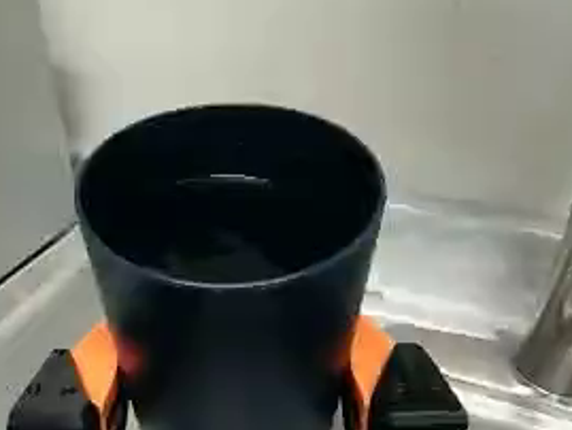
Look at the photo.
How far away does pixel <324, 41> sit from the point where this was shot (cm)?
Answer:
Roughly 46 cm.
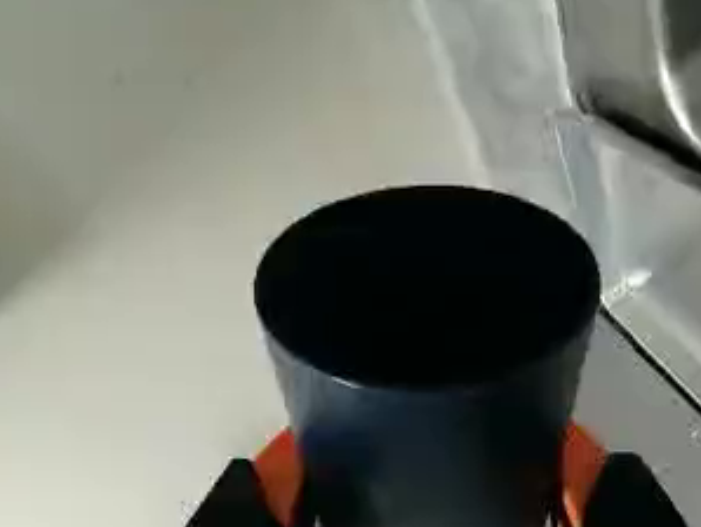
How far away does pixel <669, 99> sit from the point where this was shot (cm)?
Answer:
Roughly 34 cm.
